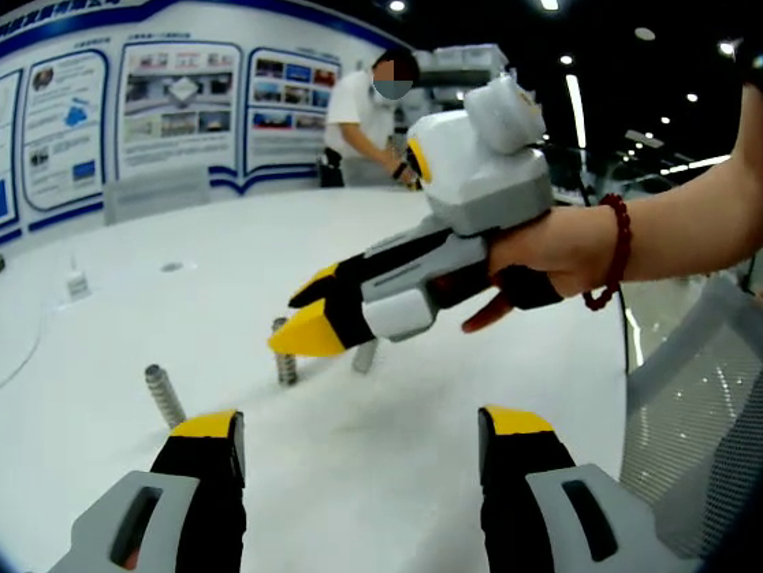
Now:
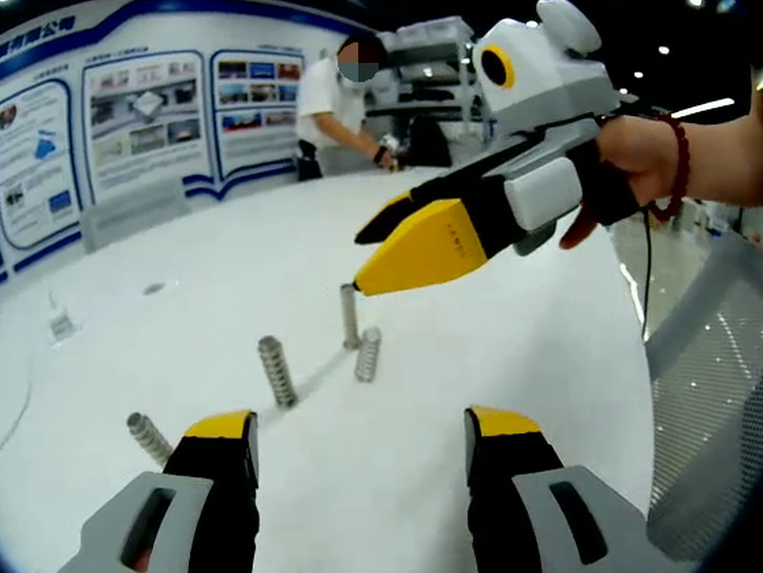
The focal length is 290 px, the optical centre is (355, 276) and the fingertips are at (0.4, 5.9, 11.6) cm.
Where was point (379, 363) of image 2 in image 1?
[376, 357]
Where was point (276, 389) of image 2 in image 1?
[281, 366]
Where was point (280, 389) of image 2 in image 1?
[285, 366]
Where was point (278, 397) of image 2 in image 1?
[281, 374]
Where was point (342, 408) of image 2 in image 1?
[340, 395]
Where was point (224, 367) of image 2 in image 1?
[234, 343]
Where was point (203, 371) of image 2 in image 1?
[213, 344]
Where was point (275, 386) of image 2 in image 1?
[280, 363]
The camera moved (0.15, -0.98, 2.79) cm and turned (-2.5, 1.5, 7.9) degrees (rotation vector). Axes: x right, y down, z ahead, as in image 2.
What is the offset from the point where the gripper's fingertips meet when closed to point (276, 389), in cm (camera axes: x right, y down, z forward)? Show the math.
Match in image 1: (281, 366)
Lens distortion: too large to triangulate
Depth ≈ 18.1 cm
Right of the camera ≈ -5.3 cm
Down from the camera ≈ 7.6 cm
Offset = (right, down, depth) - fingertips = (-5.3, 7.6, 18.1) - (0.4, 5.9, 11.6) = (-5.7, 1.7, 6.5) cm
If I closed now, would that point be between the fingertips? no
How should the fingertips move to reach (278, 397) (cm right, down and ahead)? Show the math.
Match in image 1: (281, 374)
Lens distortion: too large to triangulate
Depth ≈ 18.5 cm
Right of the camera ≈ -5.4 cm
Down from the camera ≈ 8.4 cm
Offset = (right, down, depth) - fingertips = (-5.4, 8.4, 18.5) - (0.4, 5.9, 11.6) = (-5.8, 2.5, 6.9) cm
If I closed now, would that point be between the fingertips? no
